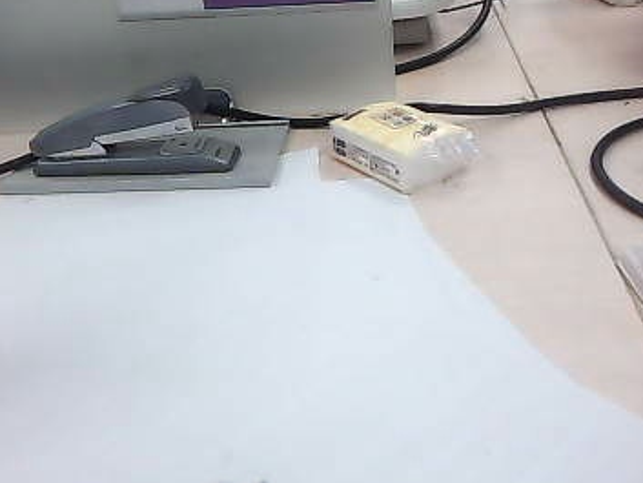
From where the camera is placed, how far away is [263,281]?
428mm

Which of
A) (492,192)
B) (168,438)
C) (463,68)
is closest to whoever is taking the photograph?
(168,438)

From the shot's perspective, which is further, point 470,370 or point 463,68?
point 463,68

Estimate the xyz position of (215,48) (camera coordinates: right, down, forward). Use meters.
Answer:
(-0.076, -0.138, 0.583)

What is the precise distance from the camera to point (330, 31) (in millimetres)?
572

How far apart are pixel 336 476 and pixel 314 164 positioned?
0.262m

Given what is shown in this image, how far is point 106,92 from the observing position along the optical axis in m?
0.609

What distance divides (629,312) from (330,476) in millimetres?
161

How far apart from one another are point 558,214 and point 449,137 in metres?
0.079

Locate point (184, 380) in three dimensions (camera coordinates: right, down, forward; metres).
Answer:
(-0.060, 0.060, 0.369)

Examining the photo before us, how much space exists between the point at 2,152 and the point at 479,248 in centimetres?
36.2

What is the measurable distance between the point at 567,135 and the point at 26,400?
0.368 metres

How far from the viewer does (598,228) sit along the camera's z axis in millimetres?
447

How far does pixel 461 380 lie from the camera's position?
35.4 cm

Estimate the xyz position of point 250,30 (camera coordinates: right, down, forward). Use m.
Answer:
(-0.050, -0.149, 0.573)

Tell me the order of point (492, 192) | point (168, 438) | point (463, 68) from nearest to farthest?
point (168, 438) < point (492, 192) < point (463, 68)

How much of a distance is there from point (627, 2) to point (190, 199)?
495mm

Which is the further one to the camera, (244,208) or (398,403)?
(244,208)

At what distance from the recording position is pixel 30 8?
578 millimetres

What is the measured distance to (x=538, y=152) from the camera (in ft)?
1.730

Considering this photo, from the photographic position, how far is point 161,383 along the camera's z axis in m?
0.368

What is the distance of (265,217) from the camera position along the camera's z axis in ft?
1.592

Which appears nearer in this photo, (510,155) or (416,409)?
(416,409)
